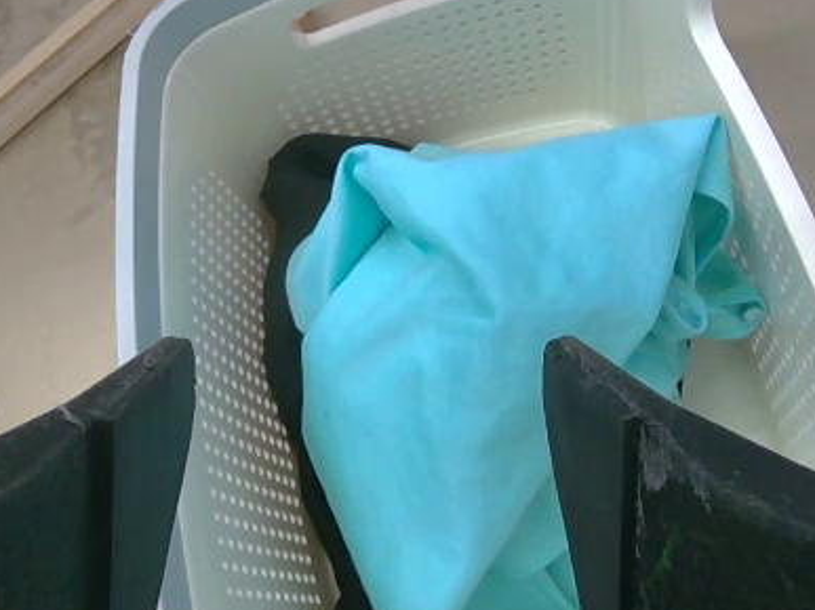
> Relative to the hand, does the basket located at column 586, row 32 fall on the left or right? Return JSON.
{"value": "right"}
> What forward advance puts the fingertips level with the black garment located at column 297, row 190 in inches? Return JSON.
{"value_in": 9.8}
> how far is the black garment located at column 297, row 190 off the gripper centerline, left or right in inches? Return JSON. Use signs: + is right.
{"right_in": -1.6}
> left or right of the jaws: the turquoise cloth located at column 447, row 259
Return JSON.
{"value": "right"}
> how far forward along the approach axis is the basket relative to the finger tips
I need it in inches. Return JSON.
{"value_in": 12.0}
> Give the along-axis distance from the fingertip plane to the turquoise cloth. I need it in inches. Return JSON.
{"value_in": 5.3}
